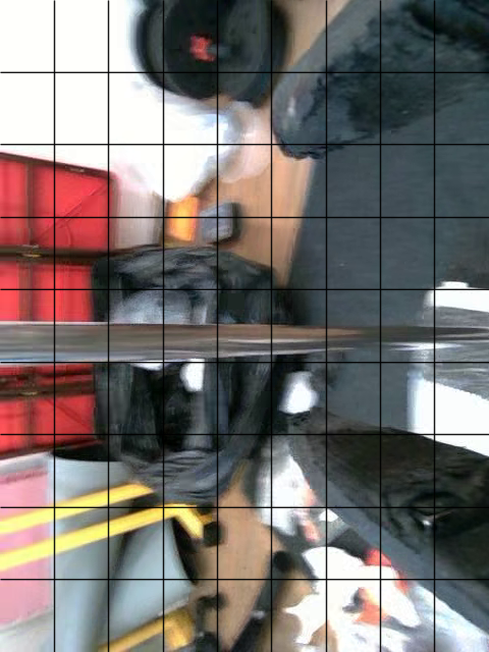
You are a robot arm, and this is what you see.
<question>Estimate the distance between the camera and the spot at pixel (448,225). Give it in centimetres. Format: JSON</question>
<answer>{"answer_cm": 58.5}</answer>
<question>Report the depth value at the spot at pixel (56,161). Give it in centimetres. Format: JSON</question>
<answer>{"answer_cm": 108.8}</answer>
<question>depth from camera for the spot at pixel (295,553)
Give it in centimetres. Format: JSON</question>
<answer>{"answer_cm": 89.4}</answer>
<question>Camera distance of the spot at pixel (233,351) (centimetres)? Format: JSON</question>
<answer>{"answer_cm": 19.4}</answer>
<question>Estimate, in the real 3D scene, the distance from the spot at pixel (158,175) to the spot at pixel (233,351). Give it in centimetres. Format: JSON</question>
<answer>{"answer_cm": 101.3}</answer>
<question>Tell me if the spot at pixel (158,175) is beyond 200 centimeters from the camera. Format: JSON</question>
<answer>{"answer": false}</answer>
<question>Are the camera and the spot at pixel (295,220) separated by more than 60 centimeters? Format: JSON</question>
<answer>{"answer": true}</answer>
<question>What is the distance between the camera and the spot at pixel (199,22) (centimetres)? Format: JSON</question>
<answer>{"answer_cm": 92.4}</answer>
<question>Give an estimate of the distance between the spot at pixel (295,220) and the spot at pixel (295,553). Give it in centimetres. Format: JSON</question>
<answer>{"answer_cm": 71.2}</answer>
